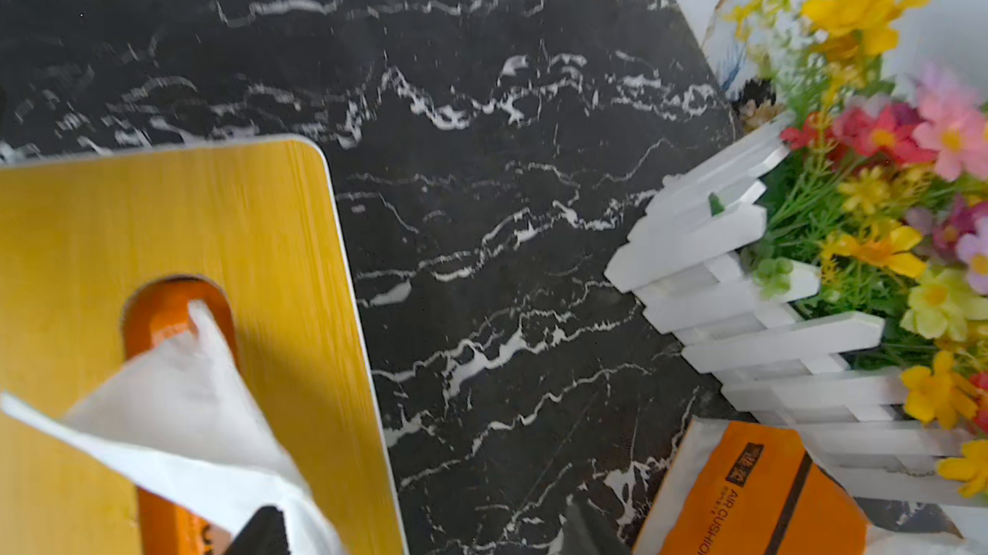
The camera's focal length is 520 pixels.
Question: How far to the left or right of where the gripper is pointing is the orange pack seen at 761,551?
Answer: right 0.155 metres

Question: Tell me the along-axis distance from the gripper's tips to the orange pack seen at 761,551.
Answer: approx. 0.094 metres

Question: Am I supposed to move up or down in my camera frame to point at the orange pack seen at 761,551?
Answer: down

